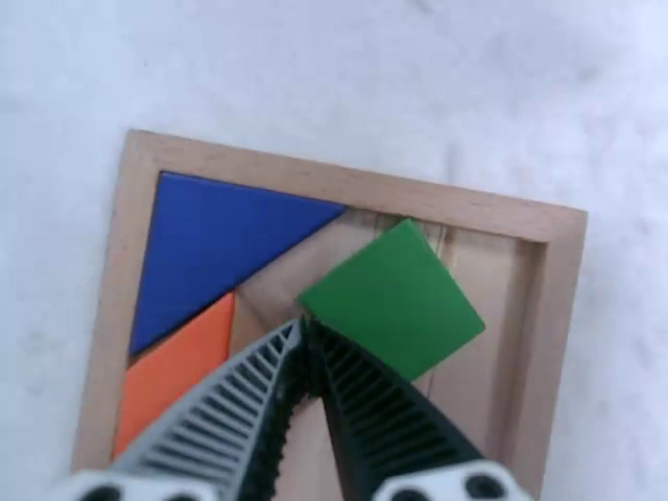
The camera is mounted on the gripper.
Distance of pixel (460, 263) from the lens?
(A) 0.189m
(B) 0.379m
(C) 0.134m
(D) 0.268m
(C)
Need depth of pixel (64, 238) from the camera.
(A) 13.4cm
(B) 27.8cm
(A)
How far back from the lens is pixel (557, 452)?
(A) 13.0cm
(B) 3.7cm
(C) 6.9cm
(A)
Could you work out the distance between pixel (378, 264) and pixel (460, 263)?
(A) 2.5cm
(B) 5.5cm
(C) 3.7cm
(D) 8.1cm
(A)
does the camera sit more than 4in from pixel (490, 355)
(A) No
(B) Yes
(B)
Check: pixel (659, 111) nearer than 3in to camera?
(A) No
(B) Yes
(A)
